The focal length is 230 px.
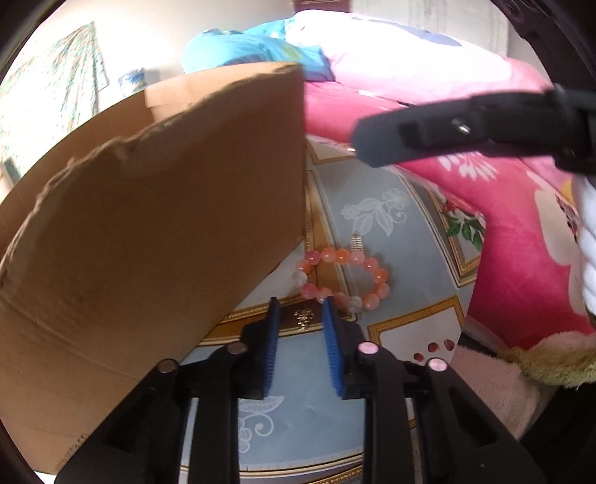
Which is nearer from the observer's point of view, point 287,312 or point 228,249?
point 228,249

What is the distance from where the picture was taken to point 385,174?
0.595ft

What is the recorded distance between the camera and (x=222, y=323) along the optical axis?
123mm

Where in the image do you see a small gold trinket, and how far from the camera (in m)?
(304, 317), 0.125 m

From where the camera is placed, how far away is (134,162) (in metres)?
0.05

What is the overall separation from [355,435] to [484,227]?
0.18 metres

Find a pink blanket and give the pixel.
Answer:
(522, 238)

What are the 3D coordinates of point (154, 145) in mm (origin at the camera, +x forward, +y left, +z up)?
(49, 40, 29)

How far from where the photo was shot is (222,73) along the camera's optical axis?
0.10m

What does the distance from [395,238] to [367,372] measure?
0.345 ft

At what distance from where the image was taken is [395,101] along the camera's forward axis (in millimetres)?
358

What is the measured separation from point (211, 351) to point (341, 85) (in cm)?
56.0

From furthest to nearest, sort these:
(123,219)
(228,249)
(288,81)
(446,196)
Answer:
1. (446,196)
2. (228,249)
3. (288,81)
4. (123,219)

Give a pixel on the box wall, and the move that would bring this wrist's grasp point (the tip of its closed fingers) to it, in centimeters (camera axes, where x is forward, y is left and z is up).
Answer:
[157,238], offset (-6.5, 4.6, 3.9)

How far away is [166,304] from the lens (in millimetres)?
82

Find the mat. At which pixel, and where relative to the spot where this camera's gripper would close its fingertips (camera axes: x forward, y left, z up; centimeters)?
(373,231), offset (2.5, -5.3, 4.9)

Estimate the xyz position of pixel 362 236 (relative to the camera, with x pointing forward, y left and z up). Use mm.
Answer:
(155, -45, 10)

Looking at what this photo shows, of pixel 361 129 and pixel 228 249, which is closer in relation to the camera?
pixel 361 129

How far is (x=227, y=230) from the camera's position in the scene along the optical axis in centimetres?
9.4

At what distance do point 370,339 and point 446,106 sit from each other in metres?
0.11

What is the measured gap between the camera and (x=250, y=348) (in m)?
0.08

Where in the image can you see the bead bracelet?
(345, 276)
